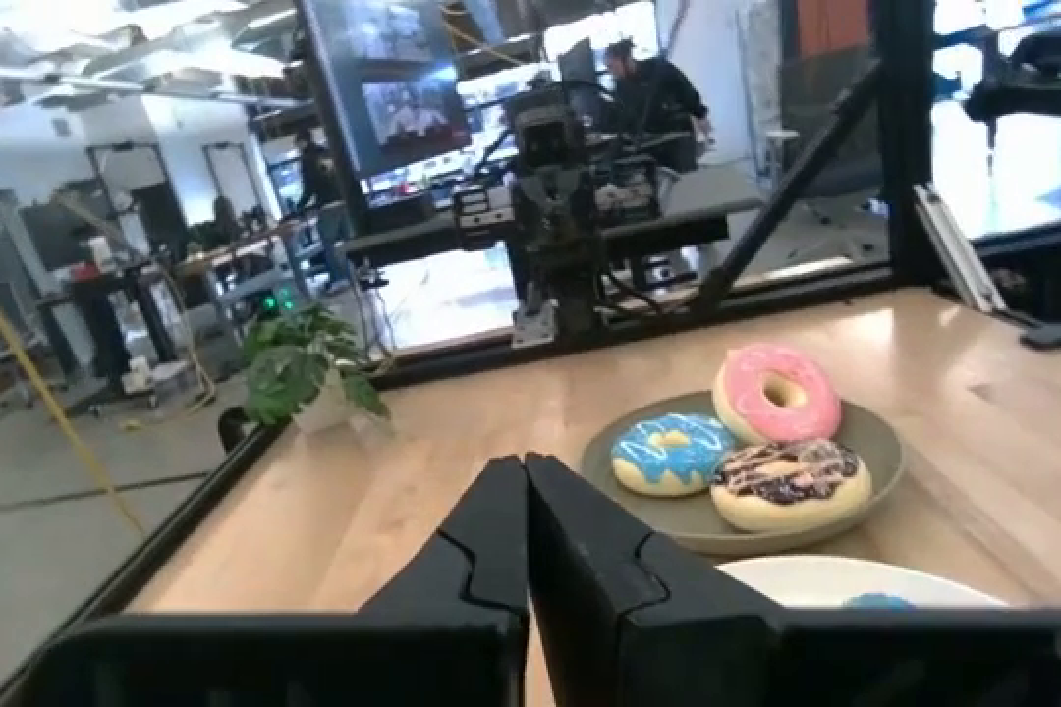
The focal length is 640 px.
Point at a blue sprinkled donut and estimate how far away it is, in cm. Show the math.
Position in the image: (669, 452)
Opposite edges: (612, 455), (722, 455)
Apparent size = 722 - 612 = 110 px
Physical size ≈ 7.1 cm
Distance = focal length × physical size / apparent size = 640 × 7.1 / 110 = 41.3 cm
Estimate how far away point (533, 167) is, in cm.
58.0
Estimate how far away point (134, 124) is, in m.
4.099
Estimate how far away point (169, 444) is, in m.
3.264
